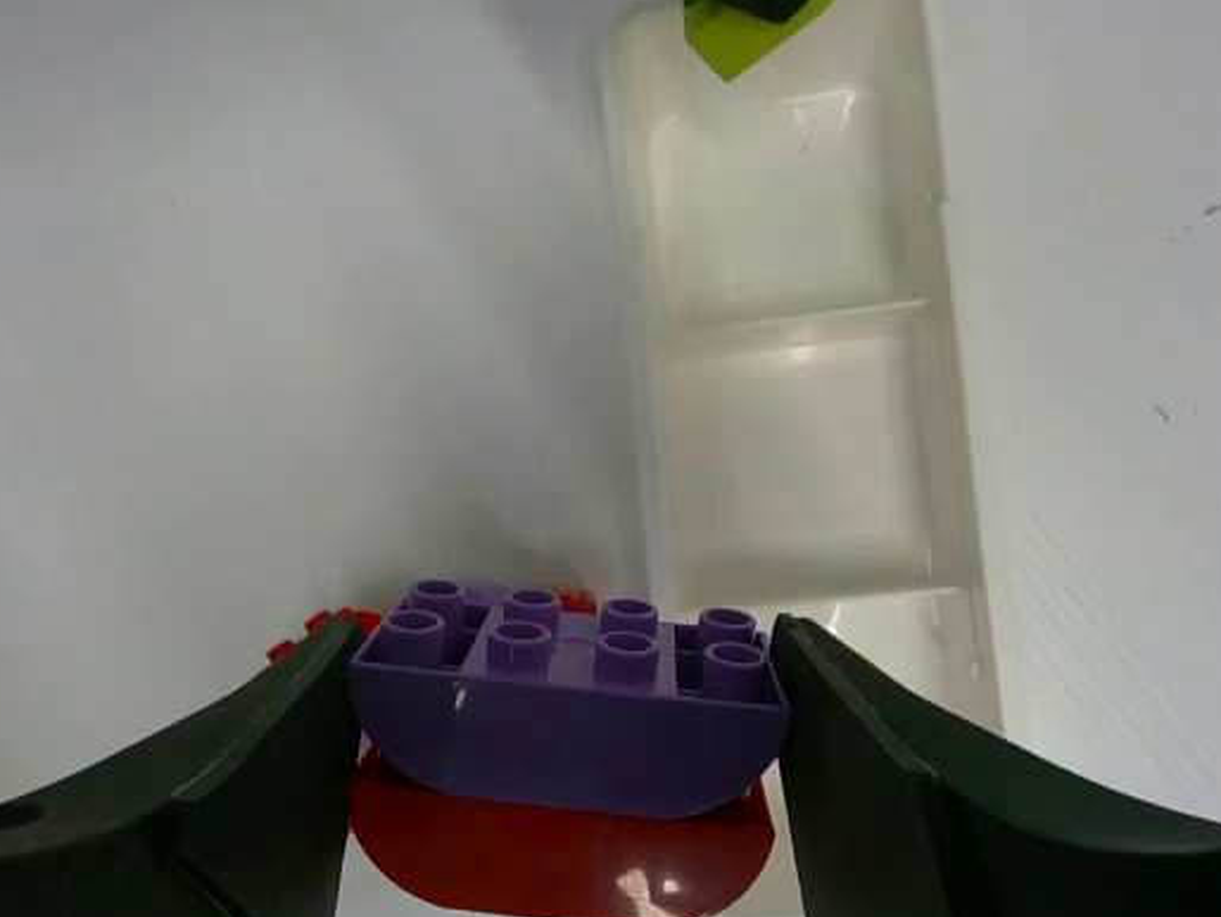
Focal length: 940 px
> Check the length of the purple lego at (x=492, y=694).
0.060m
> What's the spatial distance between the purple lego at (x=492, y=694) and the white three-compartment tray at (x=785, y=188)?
0.255m
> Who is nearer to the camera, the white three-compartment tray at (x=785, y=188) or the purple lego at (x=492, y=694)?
The purple lego
